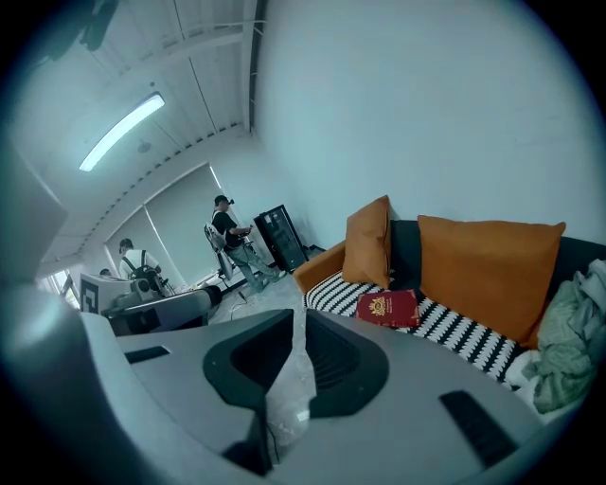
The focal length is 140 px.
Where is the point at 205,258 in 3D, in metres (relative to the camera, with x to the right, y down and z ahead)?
(-1.984, 0.346, 2.566)

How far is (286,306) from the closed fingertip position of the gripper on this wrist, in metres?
1.616

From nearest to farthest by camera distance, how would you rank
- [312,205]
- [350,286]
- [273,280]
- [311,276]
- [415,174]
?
[415,174], [350,286], [311,276], [312,205], [273,280]

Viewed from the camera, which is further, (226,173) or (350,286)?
(226,173)

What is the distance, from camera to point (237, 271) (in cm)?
265.7

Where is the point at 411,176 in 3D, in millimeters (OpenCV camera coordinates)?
(531, -318, 571)

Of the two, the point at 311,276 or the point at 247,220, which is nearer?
the point at 311,276

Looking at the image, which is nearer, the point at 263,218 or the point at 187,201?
the point at 263,218

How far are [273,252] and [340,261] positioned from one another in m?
1.525

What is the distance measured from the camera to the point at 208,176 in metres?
2.368

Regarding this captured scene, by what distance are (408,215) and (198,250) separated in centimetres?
327.3

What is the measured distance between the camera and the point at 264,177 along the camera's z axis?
2.507m

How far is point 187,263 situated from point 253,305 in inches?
72.16

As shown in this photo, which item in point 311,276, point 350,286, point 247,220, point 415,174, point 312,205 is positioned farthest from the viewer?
point 247,220

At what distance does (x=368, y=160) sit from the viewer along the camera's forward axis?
29.85 inches

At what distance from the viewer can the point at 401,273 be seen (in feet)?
2.501

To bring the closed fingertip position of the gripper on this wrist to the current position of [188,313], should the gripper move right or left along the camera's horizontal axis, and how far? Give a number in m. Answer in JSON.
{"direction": "left", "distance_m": 0.096}

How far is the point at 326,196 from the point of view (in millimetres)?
1432

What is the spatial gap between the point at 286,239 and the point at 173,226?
236.4cm

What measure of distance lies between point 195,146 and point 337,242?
10.134 ft

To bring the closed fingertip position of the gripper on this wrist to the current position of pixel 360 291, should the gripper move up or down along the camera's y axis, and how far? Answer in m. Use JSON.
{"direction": "down", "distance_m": 0.244}

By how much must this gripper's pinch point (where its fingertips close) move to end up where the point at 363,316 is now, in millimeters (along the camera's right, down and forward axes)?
(272, 285, 460)

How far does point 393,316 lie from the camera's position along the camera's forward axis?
1.619 feet

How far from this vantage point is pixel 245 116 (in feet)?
5.982

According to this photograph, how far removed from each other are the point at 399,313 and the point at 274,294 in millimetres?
1690

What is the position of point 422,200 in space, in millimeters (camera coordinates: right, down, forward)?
(592, -203, 575)

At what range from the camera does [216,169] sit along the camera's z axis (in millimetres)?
2272
